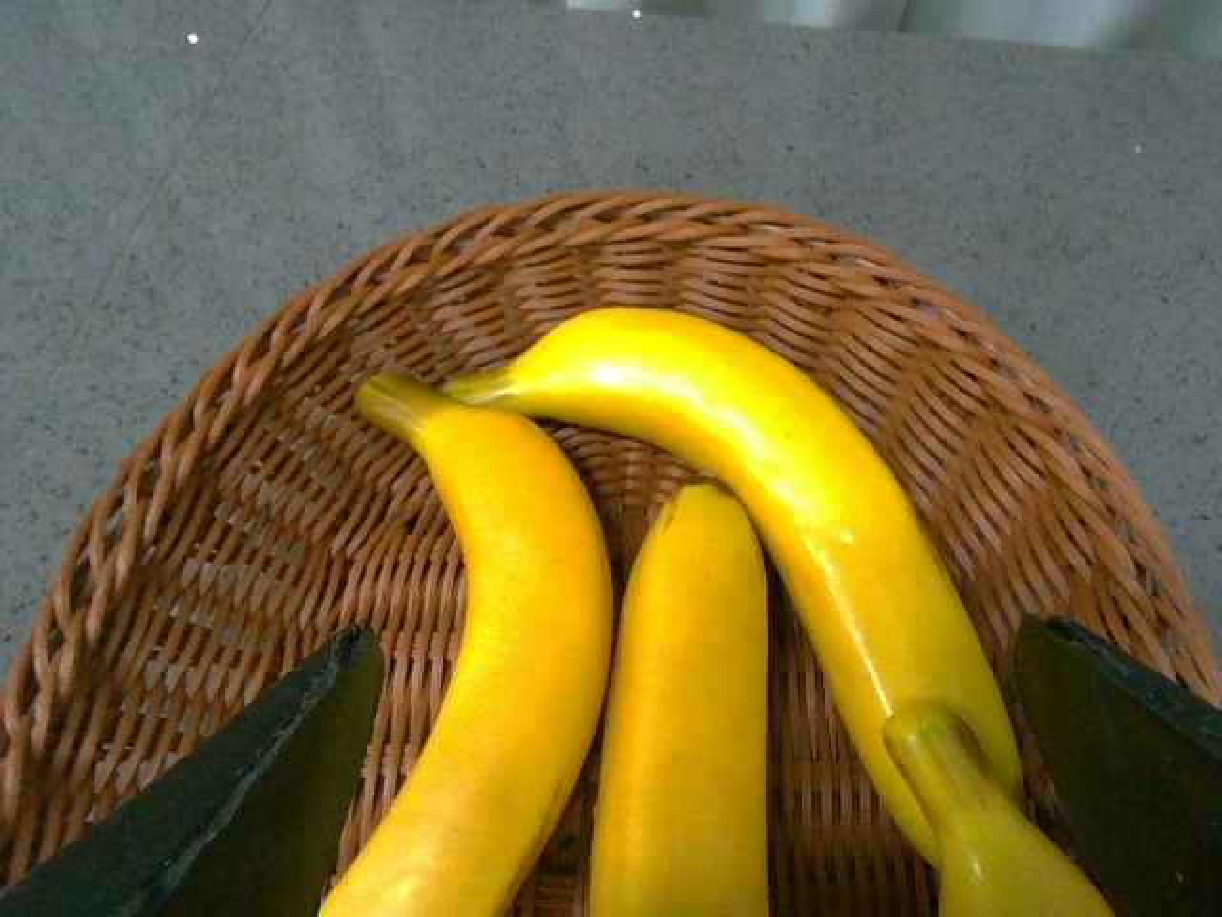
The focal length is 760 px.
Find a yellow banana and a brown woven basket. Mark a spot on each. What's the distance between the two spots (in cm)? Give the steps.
Yellow banana: pixel (680, 812), depth ≈ 16.5 cm
Brown woven basket: pixel (264, 524), depth ≈ 20.9 cm
Gap across the image ≈ 12.6 cm
Depth gap = 20.9 - 16.5 = 4.4 cm
Distance = √(gap across the image² + depth gap²) = √(12.6² + 4.4²) = 13.3 cm
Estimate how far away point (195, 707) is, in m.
0.189
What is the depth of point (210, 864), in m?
0.065
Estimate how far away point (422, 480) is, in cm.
24.2
